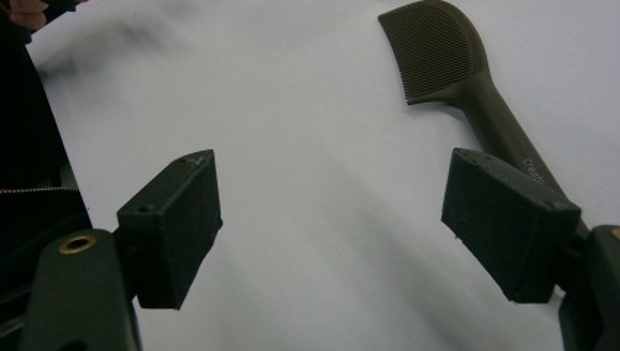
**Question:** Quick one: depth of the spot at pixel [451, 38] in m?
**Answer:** Maybe 0.200 meters.

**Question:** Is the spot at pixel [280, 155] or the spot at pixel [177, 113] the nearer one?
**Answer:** The spot at pixel [280, 155].

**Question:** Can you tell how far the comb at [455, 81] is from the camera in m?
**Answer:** Depth: 0.179 meters.

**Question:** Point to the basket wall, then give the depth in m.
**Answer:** I can't spot any basket wall.

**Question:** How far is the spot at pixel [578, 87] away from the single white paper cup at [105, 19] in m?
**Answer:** I can't find the single white paper cup in this picture.

